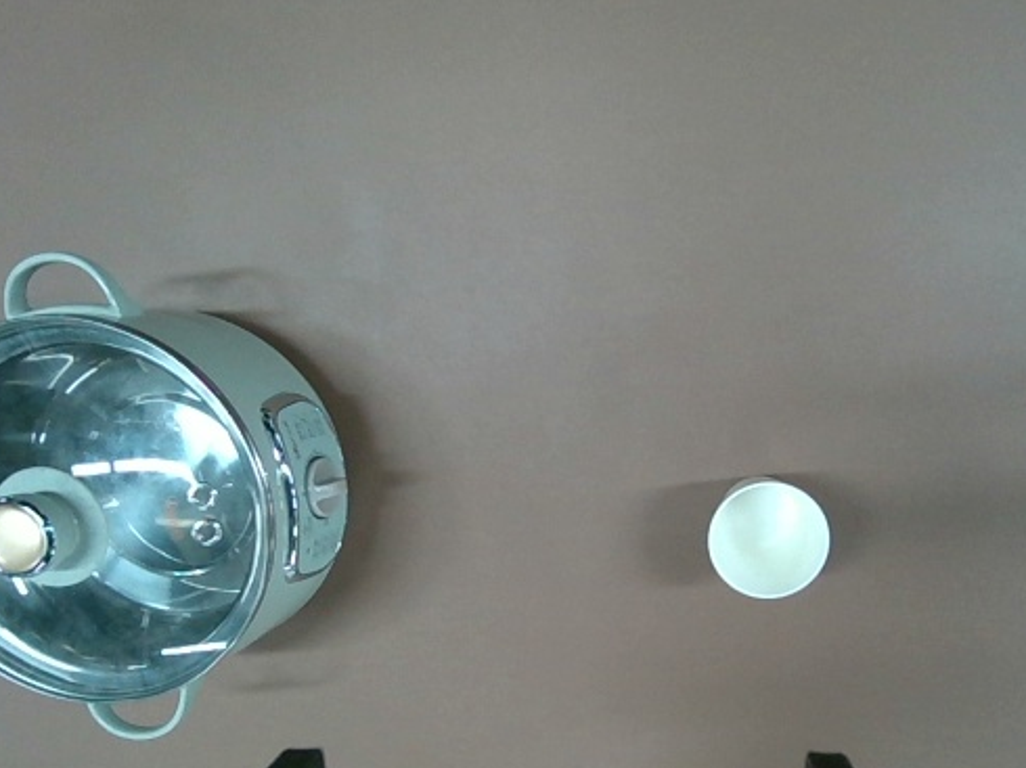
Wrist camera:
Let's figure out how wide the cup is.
0.077 meters.
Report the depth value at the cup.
0.542 meters.
